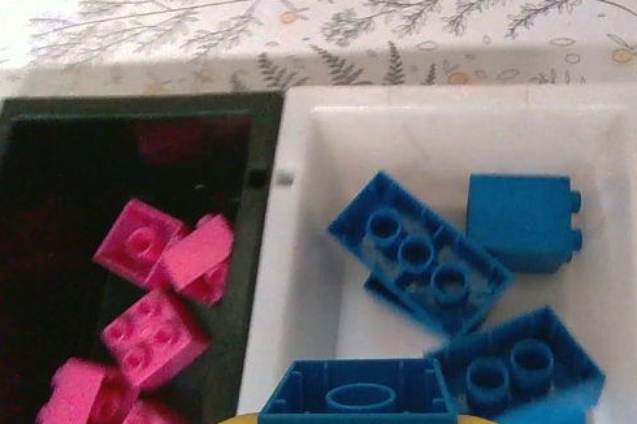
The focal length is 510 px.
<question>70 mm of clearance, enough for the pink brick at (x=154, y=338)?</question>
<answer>Yep.</answer>
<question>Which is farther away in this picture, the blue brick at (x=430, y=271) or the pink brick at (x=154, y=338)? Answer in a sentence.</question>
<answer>For the blue brick at (x=430, y=271) versus the pink brick at (x=154, y=338), the deeper object is the pink brick.</answer>
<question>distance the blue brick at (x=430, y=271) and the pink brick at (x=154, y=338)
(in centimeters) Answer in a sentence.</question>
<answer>The actual distance between the blue brick at (x=430, y=271) and the pink brick at (x=154, y=338) is close to 12.1 cm.</answer>
